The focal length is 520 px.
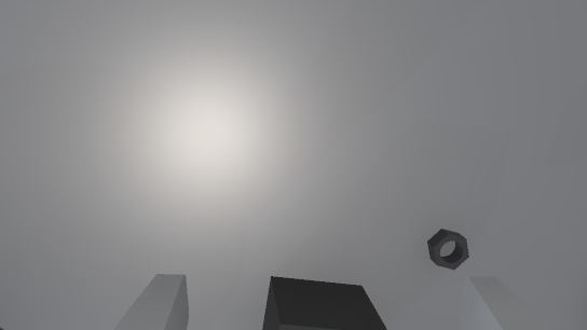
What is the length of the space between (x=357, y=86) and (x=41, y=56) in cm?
8.1

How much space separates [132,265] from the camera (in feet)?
0.470

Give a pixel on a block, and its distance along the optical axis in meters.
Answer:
(321,320), 0.128 meters

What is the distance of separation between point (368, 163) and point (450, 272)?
0.042 metres

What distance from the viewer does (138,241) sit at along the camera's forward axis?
142mm

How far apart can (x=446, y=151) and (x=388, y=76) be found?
0.027 m

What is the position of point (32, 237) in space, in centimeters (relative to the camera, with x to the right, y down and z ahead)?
(-7.0, 2.0, 13.8)

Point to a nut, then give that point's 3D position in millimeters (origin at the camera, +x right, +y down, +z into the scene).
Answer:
(453, 257), at (46, 26, 152)

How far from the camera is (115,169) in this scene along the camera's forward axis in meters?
0.137

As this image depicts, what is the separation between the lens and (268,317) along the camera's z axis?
14.4 centimetres

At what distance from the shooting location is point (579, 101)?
14.9 centimetres

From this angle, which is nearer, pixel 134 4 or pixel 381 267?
pixel 134 4

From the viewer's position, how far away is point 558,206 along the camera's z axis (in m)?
0.155

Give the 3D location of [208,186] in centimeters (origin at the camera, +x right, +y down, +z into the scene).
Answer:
(-2.3, 0.6, 14.1)

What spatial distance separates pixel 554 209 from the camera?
6.12 inches

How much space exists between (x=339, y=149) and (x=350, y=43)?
0.028 metres

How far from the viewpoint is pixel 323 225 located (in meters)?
0.148
